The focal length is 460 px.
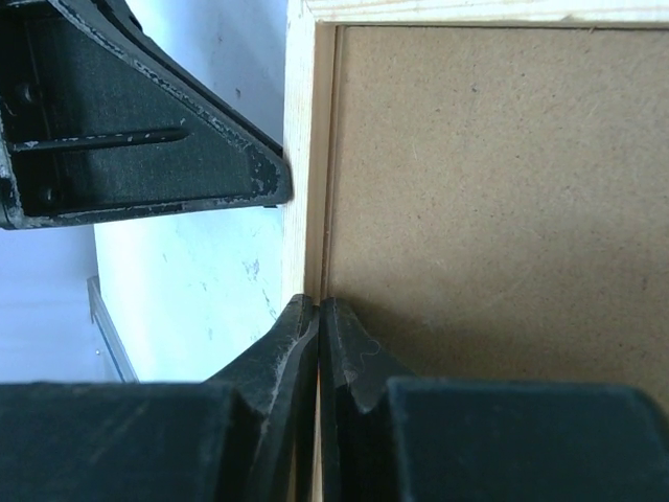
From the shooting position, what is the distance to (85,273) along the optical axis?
24.38 inches

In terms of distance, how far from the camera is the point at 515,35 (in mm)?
89

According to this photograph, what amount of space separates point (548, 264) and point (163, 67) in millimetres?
126

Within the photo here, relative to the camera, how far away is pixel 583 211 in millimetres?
88

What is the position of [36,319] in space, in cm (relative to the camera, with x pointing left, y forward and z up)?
(41.1, 61.4, -9.5)

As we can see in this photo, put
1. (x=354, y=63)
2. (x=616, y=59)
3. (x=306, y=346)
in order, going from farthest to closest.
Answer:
(x=354, y=63) → (x=306, y=346) → (x=616, y=59)

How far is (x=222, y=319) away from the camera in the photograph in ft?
0.871

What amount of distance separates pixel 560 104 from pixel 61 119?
13.5 cm

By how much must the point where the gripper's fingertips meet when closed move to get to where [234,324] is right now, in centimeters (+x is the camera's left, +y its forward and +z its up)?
(5.0, 10.3, -2.3)

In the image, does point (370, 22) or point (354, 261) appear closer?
point (370, 22)

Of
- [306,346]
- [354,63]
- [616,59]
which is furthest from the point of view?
[354,63]

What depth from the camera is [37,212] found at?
13.4cm

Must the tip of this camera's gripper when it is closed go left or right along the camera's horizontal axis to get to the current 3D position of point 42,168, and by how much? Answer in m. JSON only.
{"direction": "left", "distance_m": 0.083}

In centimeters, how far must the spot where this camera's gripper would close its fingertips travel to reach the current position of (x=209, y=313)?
15.1

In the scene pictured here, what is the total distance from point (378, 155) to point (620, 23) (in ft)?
0.201

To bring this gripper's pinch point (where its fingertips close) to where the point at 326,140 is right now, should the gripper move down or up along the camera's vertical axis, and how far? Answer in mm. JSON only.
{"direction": "up", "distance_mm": 50}

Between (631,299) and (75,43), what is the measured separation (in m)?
0.154

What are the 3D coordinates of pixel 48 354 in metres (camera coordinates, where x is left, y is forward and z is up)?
(0.423, 0.659, -0.152)

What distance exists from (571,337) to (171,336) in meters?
0.324

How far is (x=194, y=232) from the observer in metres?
0.271

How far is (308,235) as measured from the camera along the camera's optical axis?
14.1cm

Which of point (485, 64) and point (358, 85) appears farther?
point (358, 85)

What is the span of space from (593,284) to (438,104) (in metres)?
0.052

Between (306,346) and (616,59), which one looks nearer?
(616,59)

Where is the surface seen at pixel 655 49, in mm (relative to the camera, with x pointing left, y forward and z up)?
(-52, 73, 33)

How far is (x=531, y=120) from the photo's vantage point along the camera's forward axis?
92 millimetres

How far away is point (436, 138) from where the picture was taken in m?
0.109
